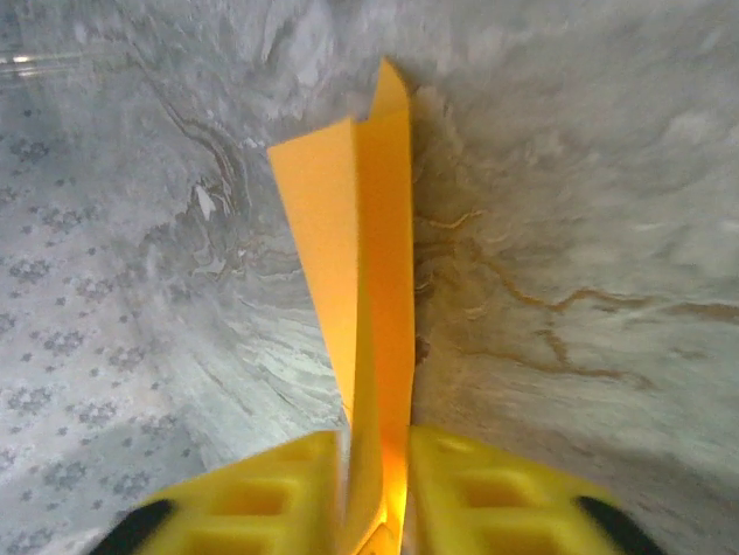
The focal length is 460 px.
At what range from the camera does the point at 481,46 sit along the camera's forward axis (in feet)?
0.272

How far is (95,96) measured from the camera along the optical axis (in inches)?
13.28

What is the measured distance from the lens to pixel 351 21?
0.106m

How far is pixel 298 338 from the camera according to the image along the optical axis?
0.204 metres

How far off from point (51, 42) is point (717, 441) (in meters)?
0.508

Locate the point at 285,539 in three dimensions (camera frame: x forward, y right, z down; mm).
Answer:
(56, -10, 32)

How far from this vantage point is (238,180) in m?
0.190

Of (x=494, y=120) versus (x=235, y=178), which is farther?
(x=235, y=178)

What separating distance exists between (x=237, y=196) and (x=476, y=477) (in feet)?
0.529

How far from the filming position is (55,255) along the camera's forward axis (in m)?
0.664

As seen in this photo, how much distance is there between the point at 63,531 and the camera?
0.612 meters

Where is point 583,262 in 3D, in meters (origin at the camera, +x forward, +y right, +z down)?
(0.083, 0.039, -0.003)

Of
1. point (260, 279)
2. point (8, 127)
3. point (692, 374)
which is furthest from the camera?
point (8, 127)

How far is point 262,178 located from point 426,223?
0.085 metres

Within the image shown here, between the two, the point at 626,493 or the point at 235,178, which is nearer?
the point at 626,493

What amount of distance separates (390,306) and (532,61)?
0.215ft

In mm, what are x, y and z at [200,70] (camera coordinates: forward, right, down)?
(180, -67, -82)

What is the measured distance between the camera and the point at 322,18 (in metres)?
0.113

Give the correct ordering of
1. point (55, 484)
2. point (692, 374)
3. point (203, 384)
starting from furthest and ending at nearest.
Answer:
point (55, 484), point (203, 384), point (692, 374)

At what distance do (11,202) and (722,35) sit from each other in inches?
32.18

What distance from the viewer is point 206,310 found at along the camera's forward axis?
31.6cm

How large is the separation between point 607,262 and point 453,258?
0.121 feet
